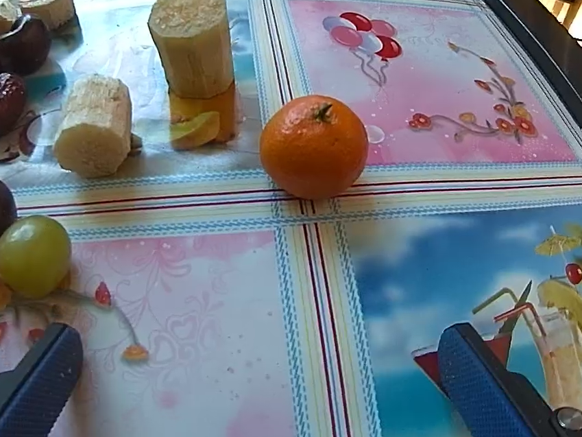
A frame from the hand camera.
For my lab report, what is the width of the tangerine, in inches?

Best guess: 1.2 inches.

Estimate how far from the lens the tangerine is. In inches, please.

Looks like 4.6 inches.

